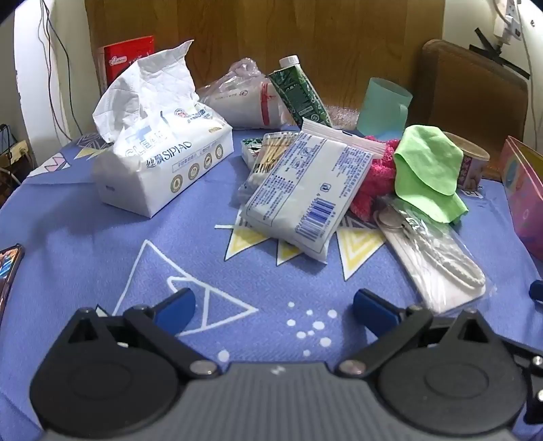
Q1. Between the spot at (331, 334) and the spot at (140, 152), which is at greater depth? Use a full sentence.
A1. From the camera's viewpoint, the farther of the spot at (331, 334) and the spot at (140, 152) is the spot at (140, 152).

Q2. which is deeper the spot at (156, 147) or the spot at (194, 302)
Use a full sentence.
A2. Given the spot at (156, 147) and the spot at (194, 302), the farther one from the lens is the spot at (156, 147).

Q3. i need the depth for the spot at (101, 276)
Use a full sentence.
A3. In camera coordinates, the spot at (101, 276) has a depth of 15.0 cm.

Q4. Tell me the distance from the viewpoint to the spot at (454, 66). Use a full sentence.
A4. Along the camera's viewing axis, the spot at (454, 66) is 32.4 cm out.

Q5. distance between the spot at (156, 147) and the spot at (101, 276)? Reply in plain English.
A5. Straight-line distance, the spot at (156, 147) to the spot at (101, 276): 11.6 cm.

Q6. How far does the camera sit from the spot at (299, 298)? Use a full sentence.
A6. Relative to the camera, the spot at (299, 298) sits at a depth of 14.8 cm.

